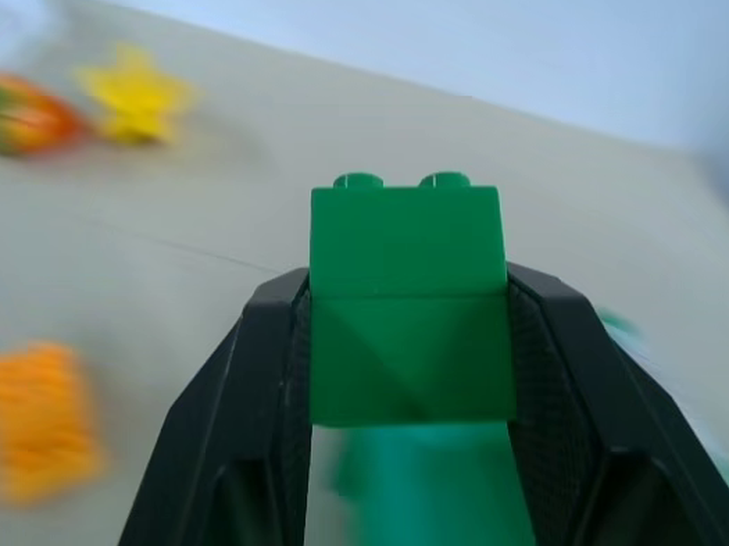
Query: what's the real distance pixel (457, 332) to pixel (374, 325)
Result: Around 1.3 cm.
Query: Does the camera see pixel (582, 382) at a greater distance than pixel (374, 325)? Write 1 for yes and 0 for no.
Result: 0
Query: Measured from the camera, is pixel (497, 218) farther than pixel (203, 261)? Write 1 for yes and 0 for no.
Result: 0
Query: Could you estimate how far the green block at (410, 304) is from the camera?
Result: Around 8.8 cm.
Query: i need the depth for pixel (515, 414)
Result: Around 8.5 cm.
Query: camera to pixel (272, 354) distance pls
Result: Around 6.9 cm.
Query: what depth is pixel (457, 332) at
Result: Around 8.7 cm.
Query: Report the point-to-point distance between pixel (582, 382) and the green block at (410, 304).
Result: Around 3.1 cm.
